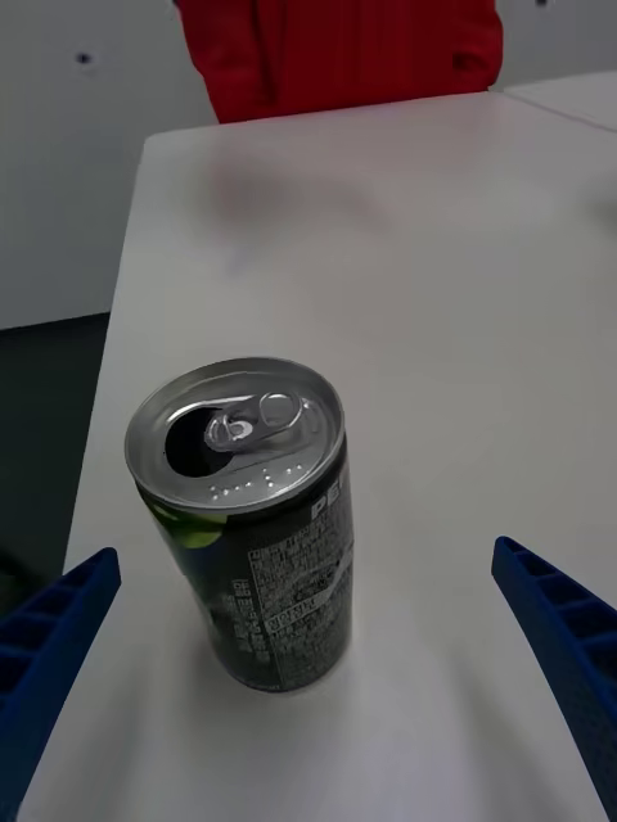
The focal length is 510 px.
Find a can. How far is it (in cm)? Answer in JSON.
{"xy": [251, 486], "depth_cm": 10.8}
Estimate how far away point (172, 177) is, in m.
0.599
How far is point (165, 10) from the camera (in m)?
1.273
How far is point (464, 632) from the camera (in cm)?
17.6
